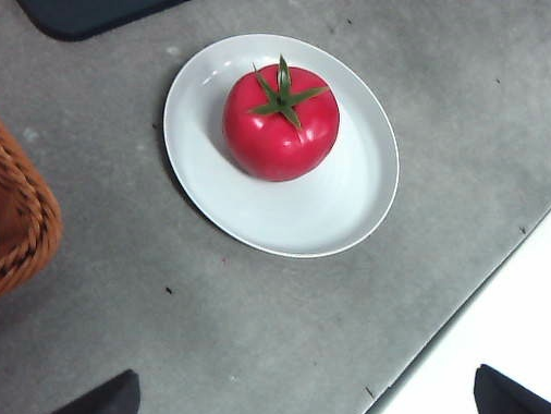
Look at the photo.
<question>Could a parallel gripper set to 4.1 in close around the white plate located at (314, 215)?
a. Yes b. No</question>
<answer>b.</answer>
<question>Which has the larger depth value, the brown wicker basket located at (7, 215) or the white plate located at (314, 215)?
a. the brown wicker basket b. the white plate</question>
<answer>b.</answer>
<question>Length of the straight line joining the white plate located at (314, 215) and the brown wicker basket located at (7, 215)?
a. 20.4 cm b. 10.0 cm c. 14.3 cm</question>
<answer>a.</answer>
